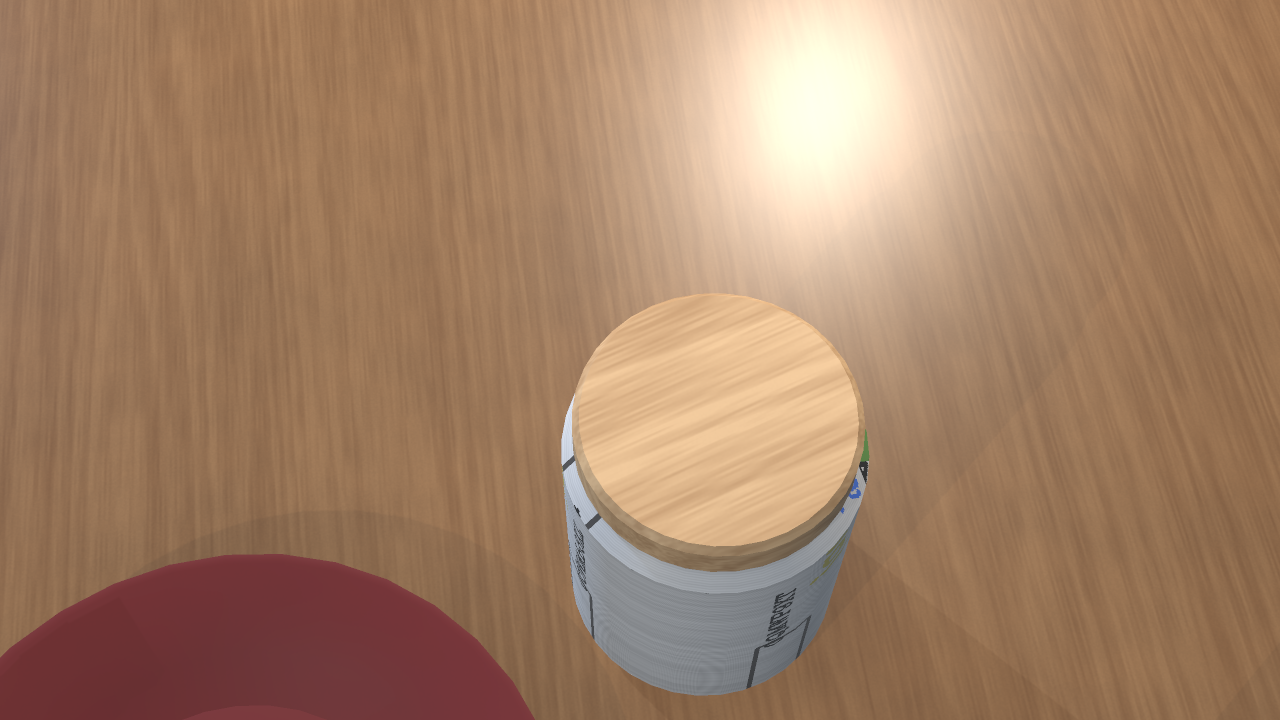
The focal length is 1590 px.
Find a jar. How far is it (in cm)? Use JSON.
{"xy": [711, 490], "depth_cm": 41.8}
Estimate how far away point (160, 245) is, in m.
0.593
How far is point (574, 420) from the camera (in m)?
0.428
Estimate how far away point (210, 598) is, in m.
0.508
